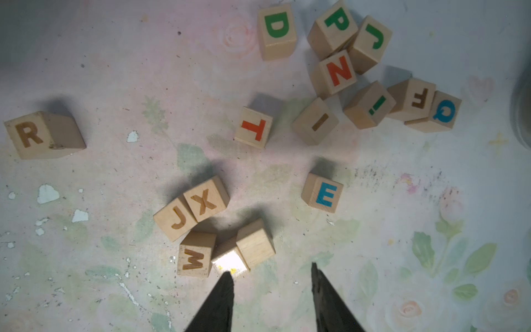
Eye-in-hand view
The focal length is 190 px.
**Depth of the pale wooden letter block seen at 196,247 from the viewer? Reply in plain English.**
That's 7.0 inches.

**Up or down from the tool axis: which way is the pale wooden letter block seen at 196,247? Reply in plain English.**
Go down.

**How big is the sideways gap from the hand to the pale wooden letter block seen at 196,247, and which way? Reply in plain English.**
It comes to 2.8 inches left.

